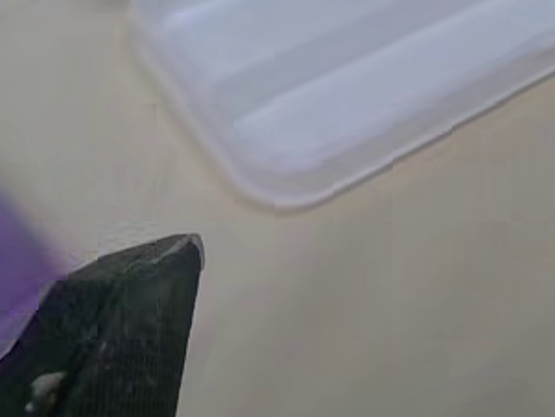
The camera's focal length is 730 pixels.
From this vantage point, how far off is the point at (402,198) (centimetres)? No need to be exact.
19 centimetres
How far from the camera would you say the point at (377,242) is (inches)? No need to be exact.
7 inches
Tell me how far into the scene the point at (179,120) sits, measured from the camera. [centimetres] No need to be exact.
21 centimetres
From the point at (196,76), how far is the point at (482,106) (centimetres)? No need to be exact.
8 centimetres
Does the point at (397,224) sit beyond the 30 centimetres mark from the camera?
no
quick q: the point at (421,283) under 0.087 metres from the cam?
no
